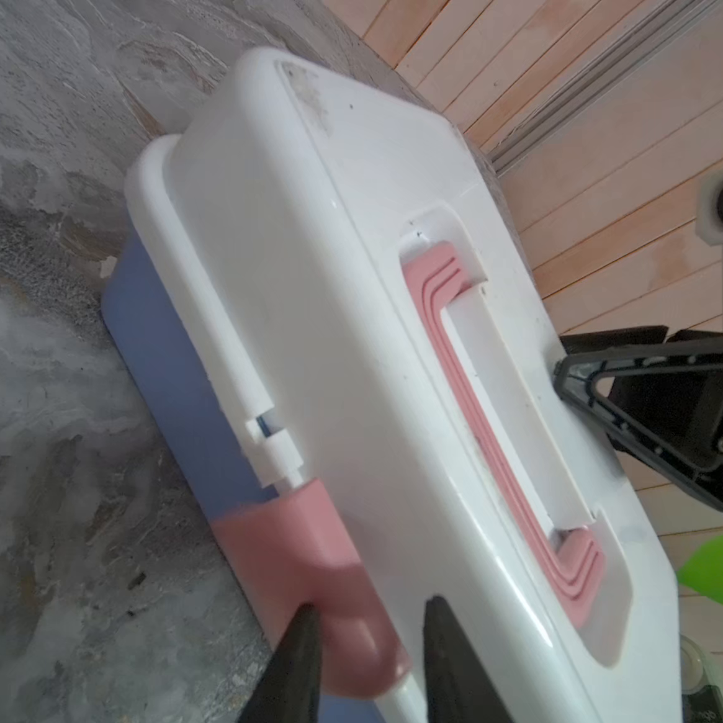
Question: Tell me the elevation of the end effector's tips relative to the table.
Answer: I'd estimate 108 millimetres.

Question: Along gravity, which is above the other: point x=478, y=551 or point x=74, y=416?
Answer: Point x=478, y=551 is higher.

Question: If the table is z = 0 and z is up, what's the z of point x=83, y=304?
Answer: It's 0 millimetres up.

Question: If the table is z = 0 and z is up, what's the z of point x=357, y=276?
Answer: Its height is 126 millimetres.

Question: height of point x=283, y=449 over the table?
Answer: Its height is 82 millimetres.

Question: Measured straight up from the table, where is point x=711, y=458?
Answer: Its height is 165 millimetres.

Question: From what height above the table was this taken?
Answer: The camera is at 186 millimetres.

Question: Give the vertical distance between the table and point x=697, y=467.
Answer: Its height is 160 millimetres.

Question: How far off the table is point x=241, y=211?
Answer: It's 105 millimetres up.

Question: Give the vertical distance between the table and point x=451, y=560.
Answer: It's 115 millimetres up.

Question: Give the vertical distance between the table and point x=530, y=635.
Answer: Its height is 125 millimetres.

